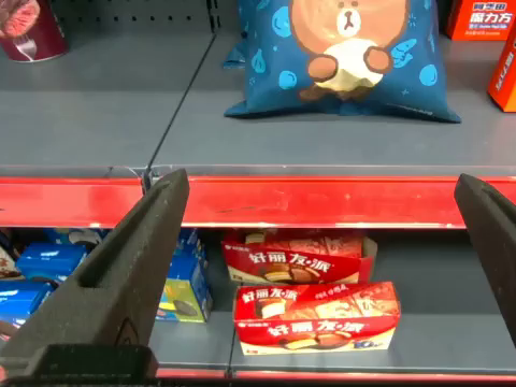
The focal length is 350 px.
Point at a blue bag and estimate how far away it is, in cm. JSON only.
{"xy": [345, 58], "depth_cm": 25.8}
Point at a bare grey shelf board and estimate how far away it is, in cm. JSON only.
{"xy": [72, 111], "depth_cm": 33.3}
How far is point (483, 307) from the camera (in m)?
0.596
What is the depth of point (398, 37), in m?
0.252
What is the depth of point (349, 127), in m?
0.292
